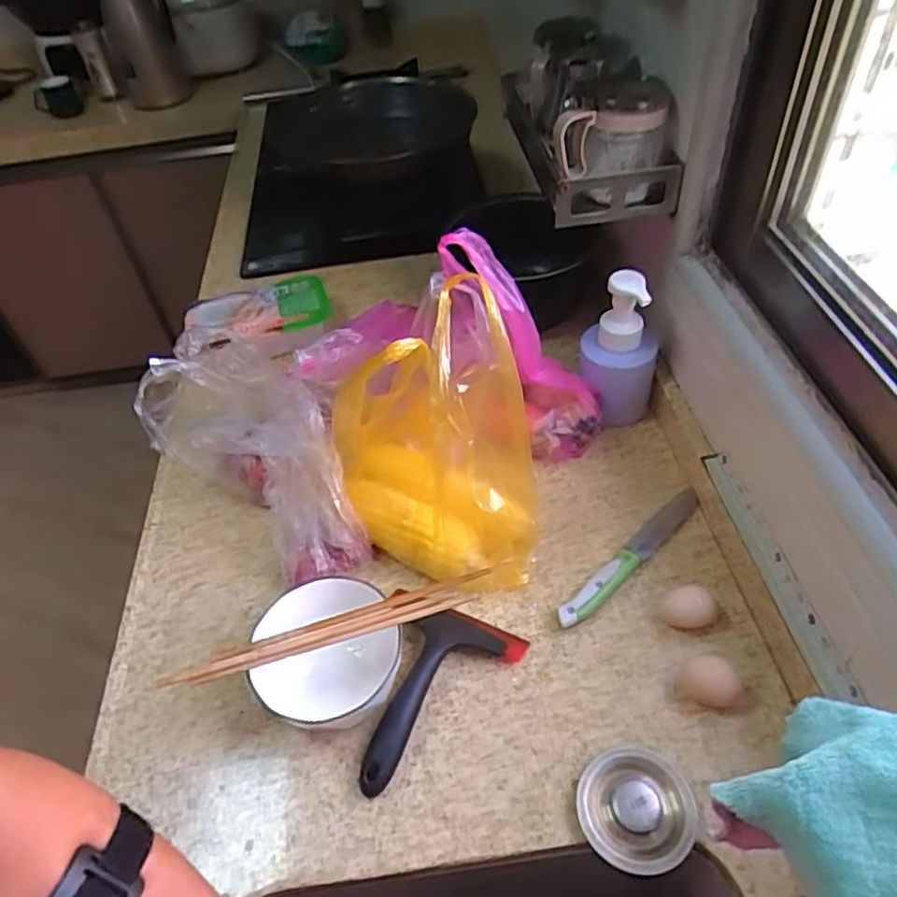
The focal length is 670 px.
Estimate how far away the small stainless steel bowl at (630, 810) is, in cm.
49.2
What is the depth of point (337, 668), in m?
0.536
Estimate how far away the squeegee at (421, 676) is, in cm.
56.0
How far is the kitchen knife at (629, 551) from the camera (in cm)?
63.7
